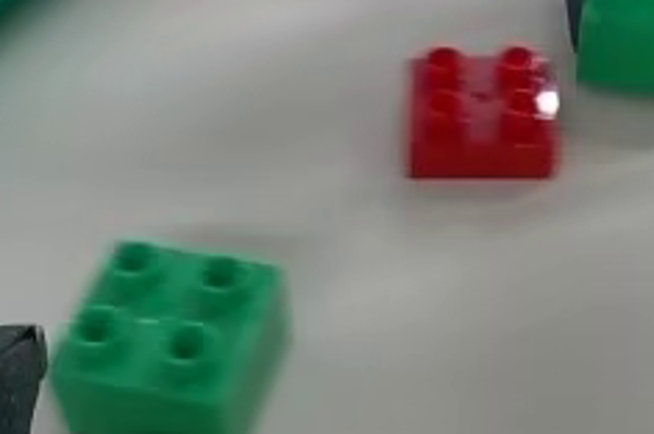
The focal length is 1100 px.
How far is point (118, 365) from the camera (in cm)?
18.4
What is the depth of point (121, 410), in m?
0.185
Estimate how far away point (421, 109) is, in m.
0.232
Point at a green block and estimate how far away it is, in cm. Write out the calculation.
Position in the image: (173, 351)
Endpoints: (72, 328), (273, 373)
Span in pixels = √((273 − 72)² + (373 − 328)²) = 206 px
Real span ≈ 3.6 cm
Distance = focal length × real span / span in pixels = 1100 × 3.6 / 206 = 19.2 cm
